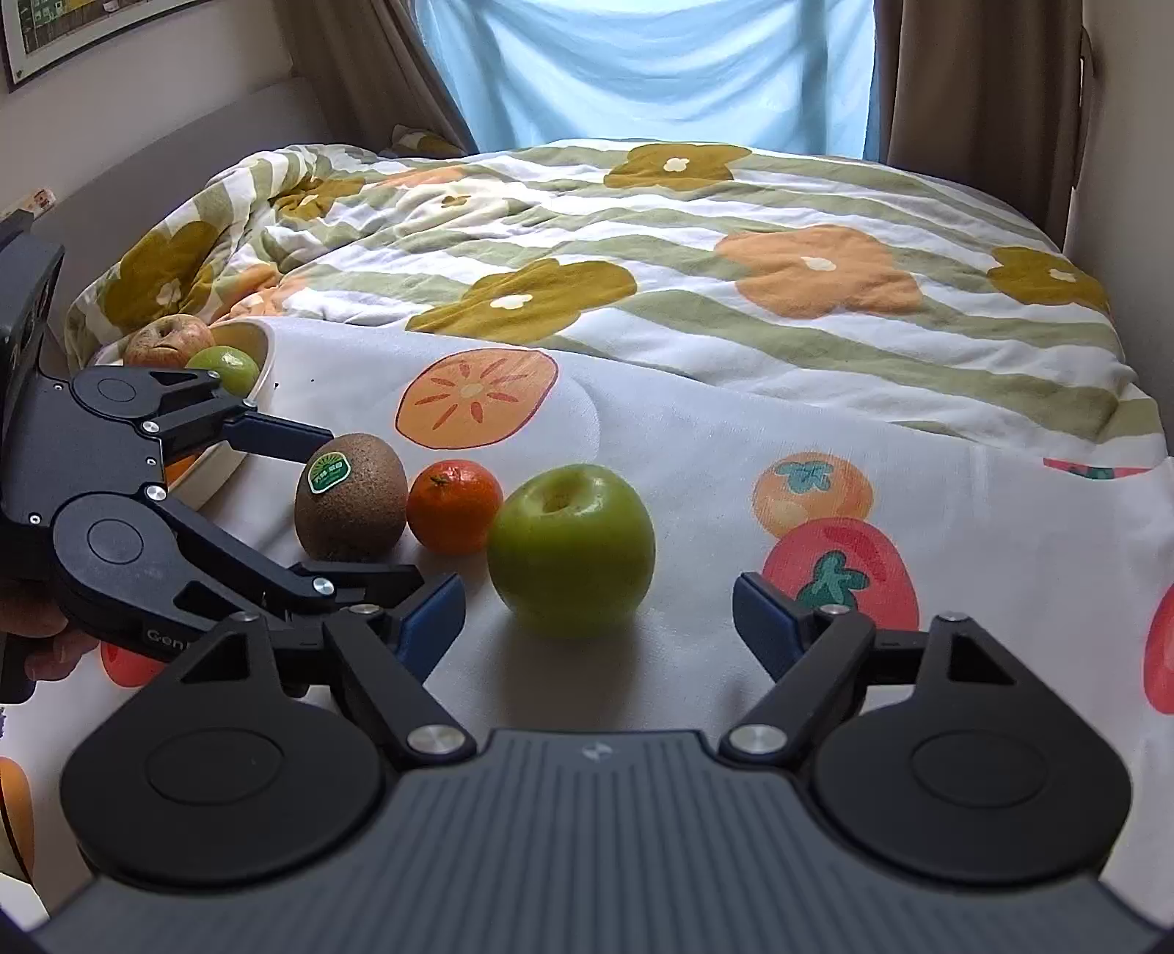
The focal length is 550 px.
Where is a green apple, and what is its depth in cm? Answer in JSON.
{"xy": [571, 549], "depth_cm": 13.2}
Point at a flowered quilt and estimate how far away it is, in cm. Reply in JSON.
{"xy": [734, 279], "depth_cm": 65.7}
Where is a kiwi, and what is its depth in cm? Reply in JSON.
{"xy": [351, 496], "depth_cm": 18.9}
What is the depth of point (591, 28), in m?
1.169
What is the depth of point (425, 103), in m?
1.412
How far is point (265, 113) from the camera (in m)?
1.187
